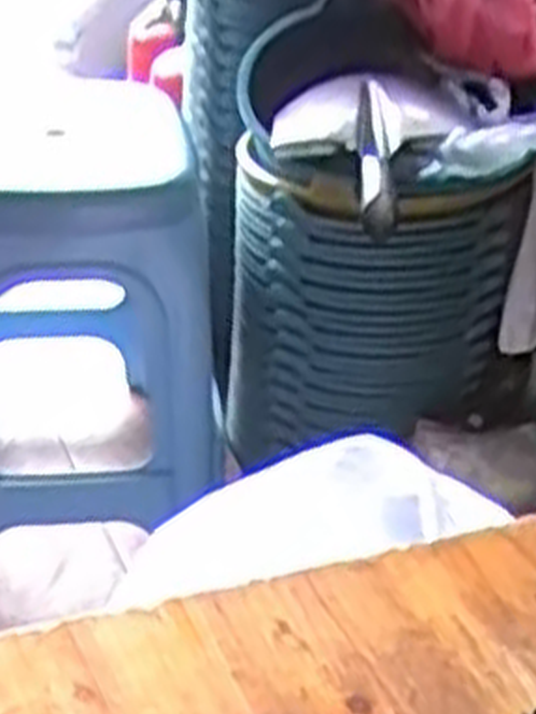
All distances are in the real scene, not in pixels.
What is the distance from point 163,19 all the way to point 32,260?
0.697 m

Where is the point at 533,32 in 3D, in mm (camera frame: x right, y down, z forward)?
(249, -304, 1287)

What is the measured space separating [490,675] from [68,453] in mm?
1463

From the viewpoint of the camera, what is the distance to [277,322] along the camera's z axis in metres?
1.411

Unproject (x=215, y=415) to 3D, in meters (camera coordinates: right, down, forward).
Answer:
(-0.062, 0.070, 1.528)

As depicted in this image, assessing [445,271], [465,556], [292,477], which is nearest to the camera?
[465,556]

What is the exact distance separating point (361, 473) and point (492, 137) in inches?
18.42

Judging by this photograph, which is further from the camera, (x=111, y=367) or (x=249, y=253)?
(x=111, y=367)

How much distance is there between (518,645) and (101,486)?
1153mm

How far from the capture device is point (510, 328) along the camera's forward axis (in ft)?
4.521

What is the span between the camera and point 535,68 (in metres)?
1.326

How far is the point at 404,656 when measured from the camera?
432 mm

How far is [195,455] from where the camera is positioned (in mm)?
1560

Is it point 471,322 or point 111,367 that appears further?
point 111,367

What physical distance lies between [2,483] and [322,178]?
523 mm

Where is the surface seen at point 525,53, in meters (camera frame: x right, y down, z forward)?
(0.247, -0.291, 1.312)

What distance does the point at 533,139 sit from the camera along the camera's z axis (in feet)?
4.145

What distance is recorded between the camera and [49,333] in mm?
1869

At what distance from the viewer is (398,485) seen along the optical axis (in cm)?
90.7

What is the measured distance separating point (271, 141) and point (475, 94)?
22.0cm

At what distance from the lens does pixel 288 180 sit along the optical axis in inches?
51.29

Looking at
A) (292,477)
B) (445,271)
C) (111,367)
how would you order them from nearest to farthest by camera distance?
(292,477) < (445,271) < (111,367)

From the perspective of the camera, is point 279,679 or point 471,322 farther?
point 471,322
